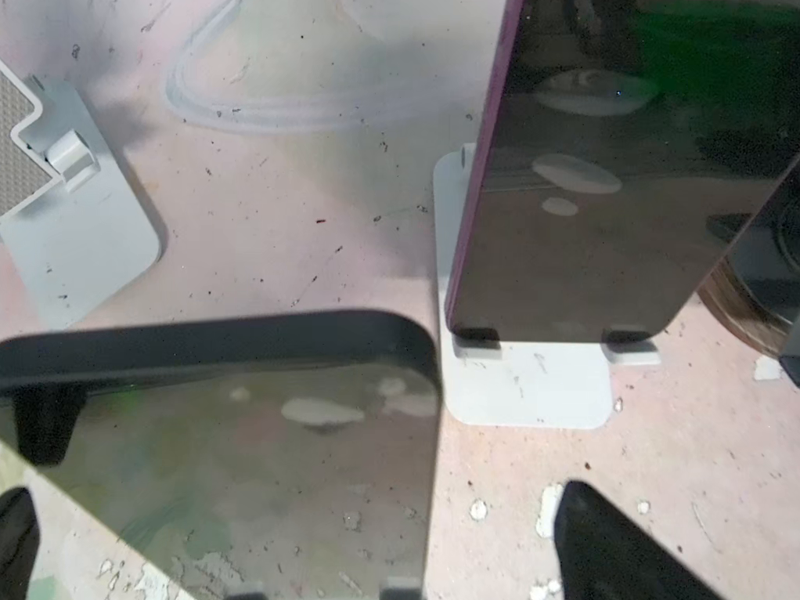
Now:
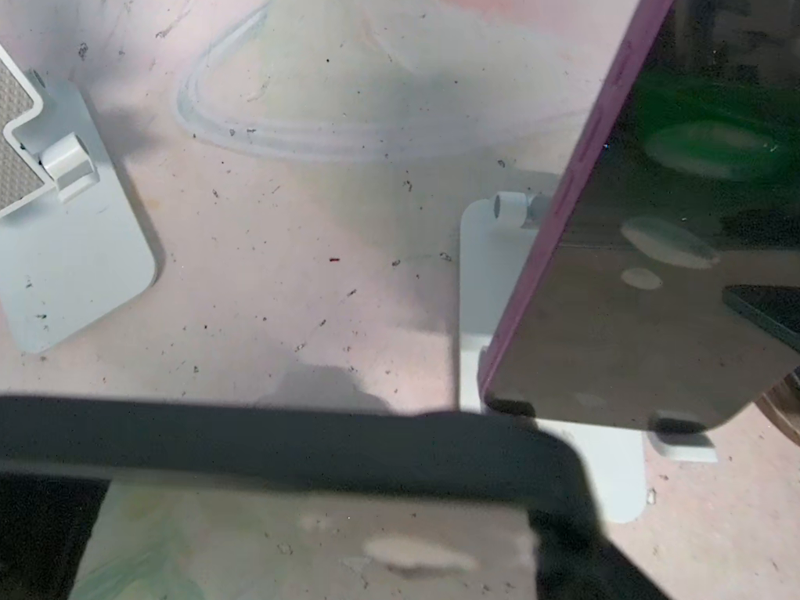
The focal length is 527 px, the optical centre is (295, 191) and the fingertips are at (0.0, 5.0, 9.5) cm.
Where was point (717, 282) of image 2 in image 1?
[624, 204]
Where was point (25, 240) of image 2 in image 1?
[41, 230]
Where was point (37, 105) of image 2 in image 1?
[38, 108]
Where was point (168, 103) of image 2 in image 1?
[158, 93]
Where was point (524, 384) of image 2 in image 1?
[487, 313]
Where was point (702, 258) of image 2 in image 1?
[607, 185]
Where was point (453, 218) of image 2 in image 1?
[427, 172]
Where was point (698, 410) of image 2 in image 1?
[645, 321]
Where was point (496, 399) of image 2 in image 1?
[463, 327]
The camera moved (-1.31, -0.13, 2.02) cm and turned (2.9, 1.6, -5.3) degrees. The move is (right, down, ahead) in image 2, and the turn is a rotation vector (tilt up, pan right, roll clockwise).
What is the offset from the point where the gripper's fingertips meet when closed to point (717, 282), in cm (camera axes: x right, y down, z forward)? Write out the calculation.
Same point in image 1: (624, 204)
Lens distortion: small
With the camera's turn undone = (624, 204) rotated by (-2.9, -1.6, 5.3) degrees = (601, 260)
Parallax in x = 601 - 717 = -116 px
Pixels from centre = 601 - 295 = 306 px
Depth = (focal length * move right - pixels from centre * move ahead) / parallax = (527 * (-1.31) - 306 * 2.02) / (-116) = (-690.37 - 618.12) / (-116) = -1308.49 / (-116) = 11.3 cm
Right of the camera ~ 9.1 cm
Down from the camera ~ 1.8 cm
Offset = (right, down, depth) - fingertips = (9.1, 1.8, 11.3) - (0.0, 5.0, 9.5) = (9.1, -3.2, 1.8) cm
Between the fingers? no
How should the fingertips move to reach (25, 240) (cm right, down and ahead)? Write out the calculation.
Same point in image 1: (41, 230)
Lens distortion: small
With the camera's turn undone = (41, 230) rotated by (-2.9, -1.6, 5.3) degrees = (18, 233)
Parallax in x = 18 - 25 = -7 px, too small to triangulate
Estimated depth ~ 23.3 cm
Right of the camera ~ -11.9 cm
Down from the camera ~ 2.0 cm
Offset = (right, down, depth) - fingertips = (-11.9, 2.0, 23.3) - (0.0, 5.0, 9.5) = (-11.9, -3.0, 13.8) cm
Between the fingers? no
